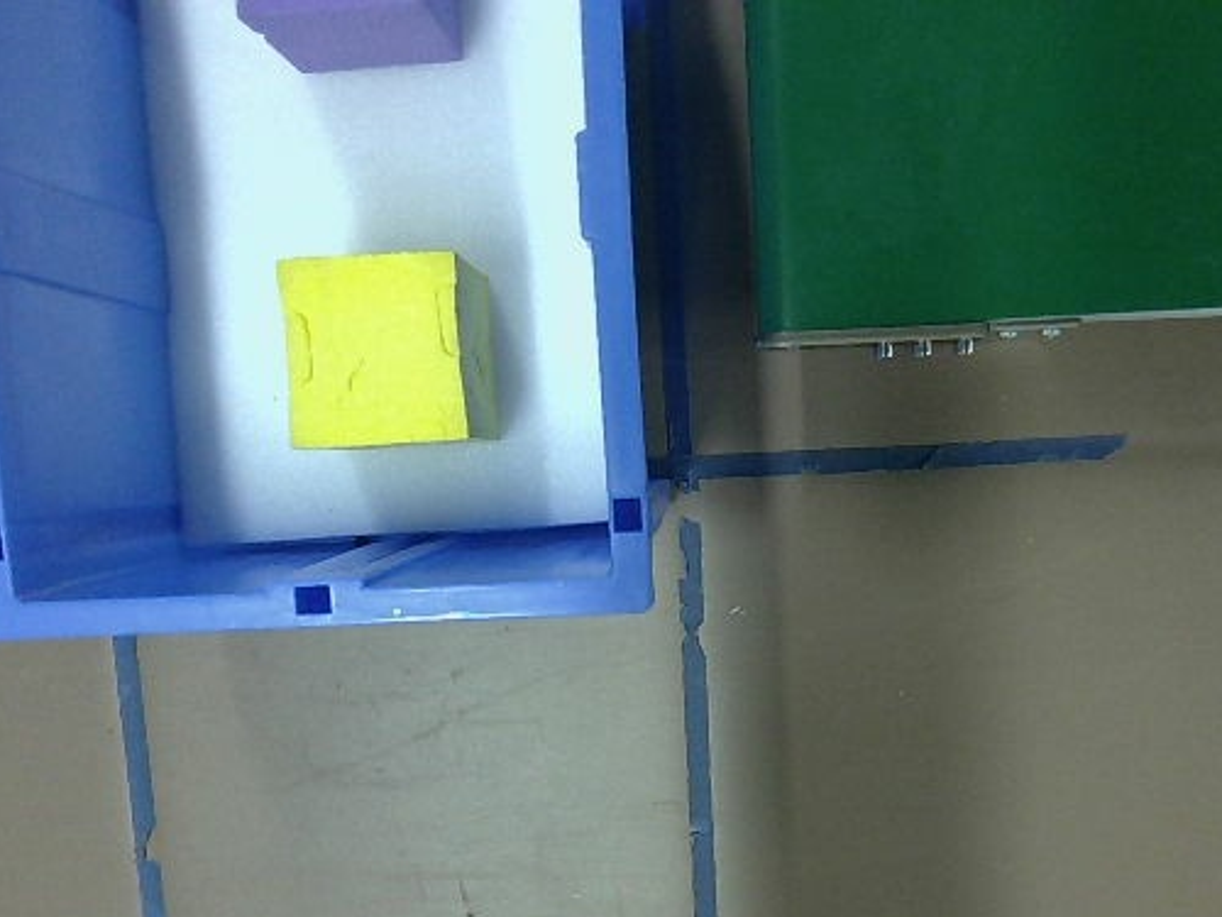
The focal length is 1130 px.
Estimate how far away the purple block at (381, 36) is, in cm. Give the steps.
Actual size ≈ 6.6 cm
Endpoints: (265, 36), (460, 36)
Size in the image = 460 - 265 = 195 px
Depth = focal length * actual size / size in the image = 1130 * 6.6 / 195 = 38.2 cm
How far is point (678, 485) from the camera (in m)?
0.443
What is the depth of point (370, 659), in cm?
45.1
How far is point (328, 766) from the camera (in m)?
0.456
